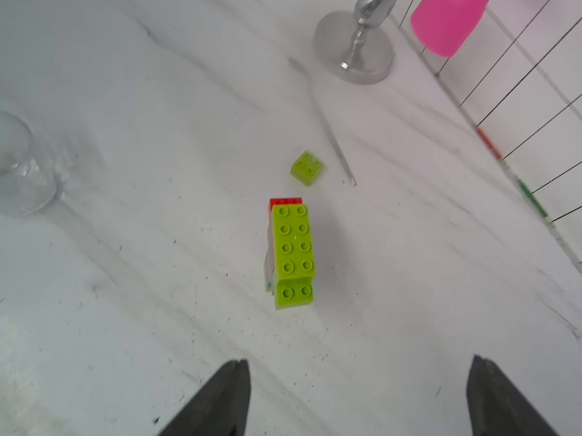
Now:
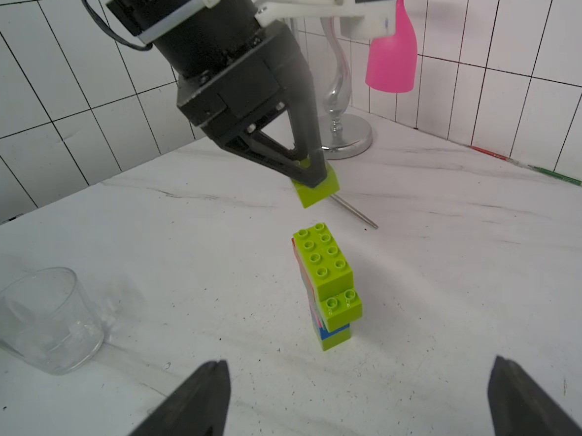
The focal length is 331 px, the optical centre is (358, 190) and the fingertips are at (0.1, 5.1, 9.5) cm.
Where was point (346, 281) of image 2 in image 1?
[306, 283]
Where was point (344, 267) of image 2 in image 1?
[309, 269]
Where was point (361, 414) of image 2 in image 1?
[279, 358]
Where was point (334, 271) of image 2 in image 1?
[299, 270]
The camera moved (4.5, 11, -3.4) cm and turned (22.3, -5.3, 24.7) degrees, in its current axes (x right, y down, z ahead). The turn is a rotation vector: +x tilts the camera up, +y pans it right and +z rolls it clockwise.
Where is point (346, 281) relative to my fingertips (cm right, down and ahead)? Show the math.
In image 1: (306, 283)
Lens distortion: small
Without the rotation = (306, 283) rotated by (-22.3, 5.3, -24.7) degrees = (413, 454)
Parallax in y = 454 - 281 = 173 px
Pixels from centre = 454 - 190 = 264 px
Depth = (focal length * move down - pixels from centre * move ahead) / parallax = (331 * 11 - 264 * (-3.4)) / 173 = (3641 - (-897.6)) / 173 = 4538.6 / 173 = 26.2 cm
Right of the camera ≈ -1.0 cm
Down from the camera ≈ 6.7 cm
Offset = (right, down, depth) - fingertips = (-1.0, 6.7, 26.2) - (0.1, 5.1, 9.5) = (-1.1, 1.6, 16.7) cm
Between the fingers? no
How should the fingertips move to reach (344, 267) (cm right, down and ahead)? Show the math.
In image 1: (309, 269)
Lens distortion: small
Without the rotation = (309, 269) rotated by (-22.3, 5.3, -24.7) degrees = (409, 433)
Parallax in y = 433 - 267 = 166 px
Pixels from centre = 433 - 190 = 243 px
Depth = (focal length * move down - pixels from centre * move ahead) / parallax = (331 * 11 - 243 * (-3.4)) / 166 = (3641 - (-826.2)) / 166 = 4467.2 / 166 = 26.9 cm
Right of the camera ≈ -1.1 cm
Down from the camera ≈ 5.9 cm
Offset = (right, down, depth) - fingertips = (-1.1, 5.9, 26.9) - (0.1, 5.1, 9.5) = (-1.2, 0.8, 17.4) cm
Between the fingers? no
